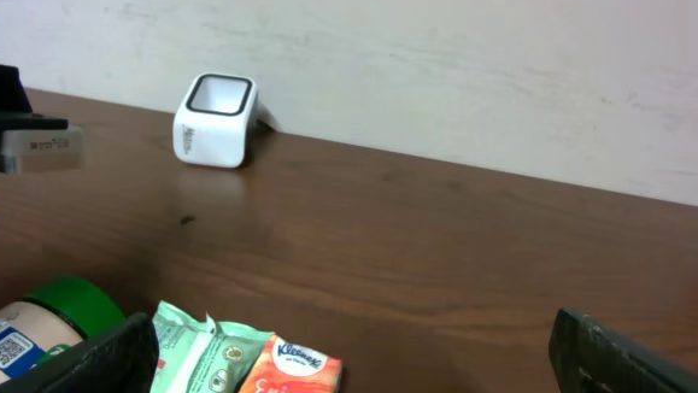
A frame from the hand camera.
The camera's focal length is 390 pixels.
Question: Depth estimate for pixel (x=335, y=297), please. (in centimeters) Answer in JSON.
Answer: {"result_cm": 33.1}

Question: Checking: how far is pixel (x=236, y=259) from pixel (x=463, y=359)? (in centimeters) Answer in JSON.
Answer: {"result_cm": 20.8}

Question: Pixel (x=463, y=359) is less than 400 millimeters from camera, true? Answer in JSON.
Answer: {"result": true}

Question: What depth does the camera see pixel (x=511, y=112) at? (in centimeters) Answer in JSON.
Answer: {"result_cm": 54.9}

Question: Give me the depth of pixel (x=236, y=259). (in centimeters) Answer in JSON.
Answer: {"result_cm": 35.3}

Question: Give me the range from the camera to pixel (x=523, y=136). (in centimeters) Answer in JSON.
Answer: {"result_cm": 56.2}

